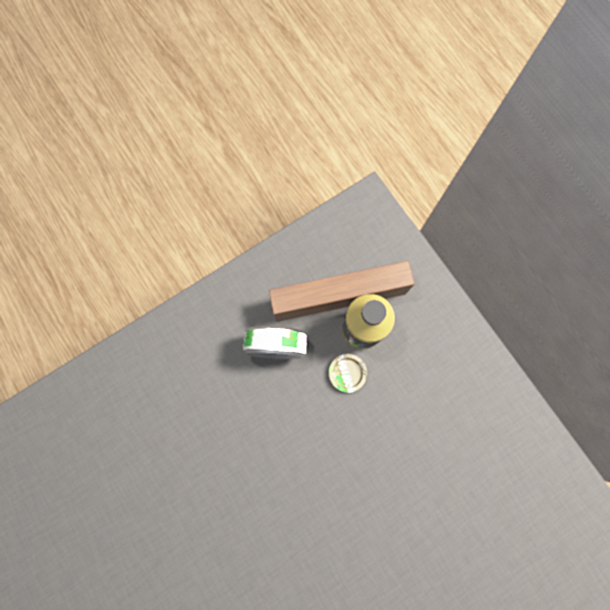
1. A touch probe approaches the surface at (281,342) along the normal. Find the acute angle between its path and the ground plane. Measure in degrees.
74 degrees
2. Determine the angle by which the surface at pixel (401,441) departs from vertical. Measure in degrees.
90 degrees
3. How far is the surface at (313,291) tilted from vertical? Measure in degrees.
90 degrees
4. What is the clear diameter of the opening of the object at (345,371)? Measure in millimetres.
44 millimetres
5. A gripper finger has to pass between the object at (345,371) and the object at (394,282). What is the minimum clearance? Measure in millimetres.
68 millimetres
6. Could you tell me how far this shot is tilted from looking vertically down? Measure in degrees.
12 degrees
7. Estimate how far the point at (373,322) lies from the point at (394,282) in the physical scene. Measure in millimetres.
101 millimetres
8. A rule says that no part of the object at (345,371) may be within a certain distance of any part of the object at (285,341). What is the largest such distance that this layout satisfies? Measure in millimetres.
44 millimetres
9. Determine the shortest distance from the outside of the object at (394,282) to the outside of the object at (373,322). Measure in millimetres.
5 millimetres
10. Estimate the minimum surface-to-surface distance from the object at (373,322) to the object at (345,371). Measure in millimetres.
12 millimetres
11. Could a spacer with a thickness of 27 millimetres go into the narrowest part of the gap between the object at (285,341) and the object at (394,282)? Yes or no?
no
